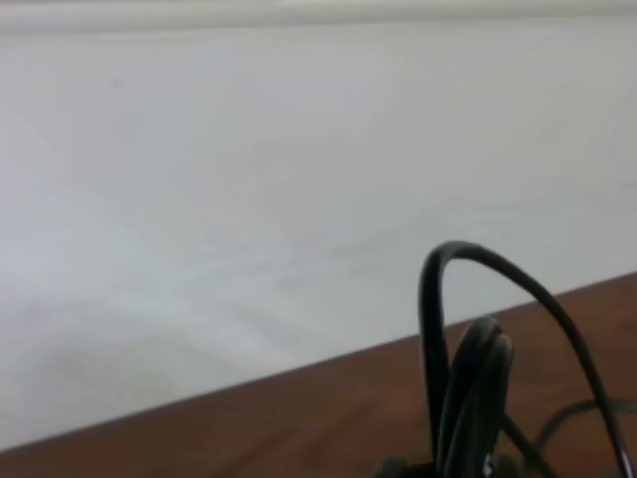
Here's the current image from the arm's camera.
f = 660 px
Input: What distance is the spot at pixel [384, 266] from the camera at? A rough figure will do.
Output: I'd say 25 inches.
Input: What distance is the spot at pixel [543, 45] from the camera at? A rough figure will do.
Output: I'd say 21 inches.
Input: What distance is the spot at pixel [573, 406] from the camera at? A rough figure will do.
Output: I'd say 25 inches.
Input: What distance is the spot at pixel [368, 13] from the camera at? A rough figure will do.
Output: I'd say 18 inches.
